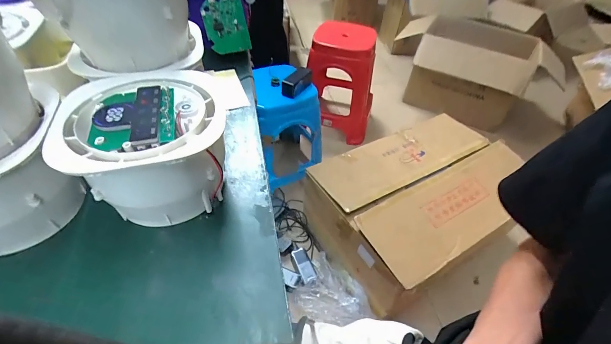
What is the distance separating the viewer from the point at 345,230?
0.931 meters

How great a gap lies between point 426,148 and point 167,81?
1.045 metres

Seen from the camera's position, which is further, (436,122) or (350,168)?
(436,122)

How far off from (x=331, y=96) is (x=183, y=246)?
73.82 inches

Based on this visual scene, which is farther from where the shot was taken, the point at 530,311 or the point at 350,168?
the point at 350,168

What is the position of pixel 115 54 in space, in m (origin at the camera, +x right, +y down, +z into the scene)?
(-0.186, -0.115, 0.304)

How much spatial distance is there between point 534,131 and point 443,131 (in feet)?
2.868

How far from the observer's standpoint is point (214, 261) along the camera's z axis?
0.919 feet

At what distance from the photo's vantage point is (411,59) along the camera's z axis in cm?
204.4

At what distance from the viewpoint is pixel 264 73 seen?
1.140 metres

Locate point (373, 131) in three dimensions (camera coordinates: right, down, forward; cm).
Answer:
(39.9, -23.7, 181.2)

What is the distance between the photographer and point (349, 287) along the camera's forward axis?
3.186ft

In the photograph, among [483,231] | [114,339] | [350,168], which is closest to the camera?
[114,339]

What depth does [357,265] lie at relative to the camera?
0.939 meters

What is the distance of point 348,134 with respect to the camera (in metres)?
1.625

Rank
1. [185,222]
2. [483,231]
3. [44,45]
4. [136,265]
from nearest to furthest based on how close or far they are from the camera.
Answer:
[136,265] < [185,222] < [44,45] < [483,231]

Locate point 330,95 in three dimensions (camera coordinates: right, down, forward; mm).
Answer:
(166, -504, 2029)

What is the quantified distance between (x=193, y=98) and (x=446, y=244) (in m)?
0.777

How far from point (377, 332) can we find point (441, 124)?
1016mm

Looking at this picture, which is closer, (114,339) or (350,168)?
(114,339)

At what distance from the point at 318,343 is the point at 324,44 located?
117.9cm

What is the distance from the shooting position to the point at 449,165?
1.052 meters

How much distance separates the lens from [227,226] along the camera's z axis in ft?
1.013
